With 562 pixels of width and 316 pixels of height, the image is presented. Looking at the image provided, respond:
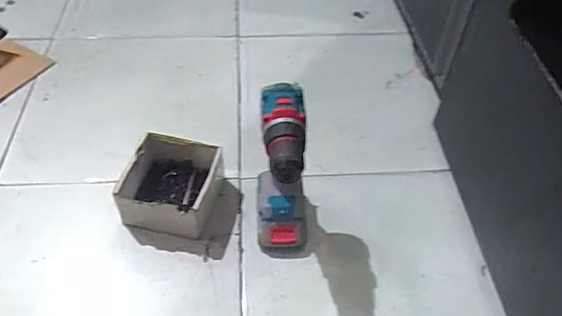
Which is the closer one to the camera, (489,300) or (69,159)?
(489,300)

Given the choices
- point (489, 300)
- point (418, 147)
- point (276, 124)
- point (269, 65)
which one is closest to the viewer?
point (276, 124)

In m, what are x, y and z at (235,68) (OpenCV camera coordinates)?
(-0.094, -0.186, 1.013)

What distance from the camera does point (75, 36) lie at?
101.4 cm

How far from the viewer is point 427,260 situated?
0.720m

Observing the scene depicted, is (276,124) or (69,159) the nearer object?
(276,124)

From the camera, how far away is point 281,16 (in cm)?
108.2

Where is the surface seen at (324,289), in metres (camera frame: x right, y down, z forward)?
(0.060, 0.184, 0.685)

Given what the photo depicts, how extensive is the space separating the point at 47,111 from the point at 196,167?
0.328m

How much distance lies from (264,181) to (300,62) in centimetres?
40.5

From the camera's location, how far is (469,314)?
663mm

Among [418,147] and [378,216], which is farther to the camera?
[418,147]

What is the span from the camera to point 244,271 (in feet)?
2.329

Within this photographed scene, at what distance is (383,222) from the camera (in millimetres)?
775

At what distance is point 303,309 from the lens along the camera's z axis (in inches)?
26.28

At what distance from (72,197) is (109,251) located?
4.81 inches

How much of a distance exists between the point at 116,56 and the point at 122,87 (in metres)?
0.068

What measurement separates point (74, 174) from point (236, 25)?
493 millimetres

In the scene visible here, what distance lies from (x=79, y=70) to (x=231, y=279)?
0.584 m

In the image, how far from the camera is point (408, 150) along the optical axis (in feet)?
2.863

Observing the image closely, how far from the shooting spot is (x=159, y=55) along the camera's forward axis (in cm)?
98.8

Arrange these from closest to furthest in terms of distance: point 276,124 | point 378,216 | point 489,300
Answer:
point 276,124
point 489,300
point 378,216

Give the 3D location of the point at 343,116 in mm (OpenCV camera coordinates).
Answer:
(114, -76, 890)
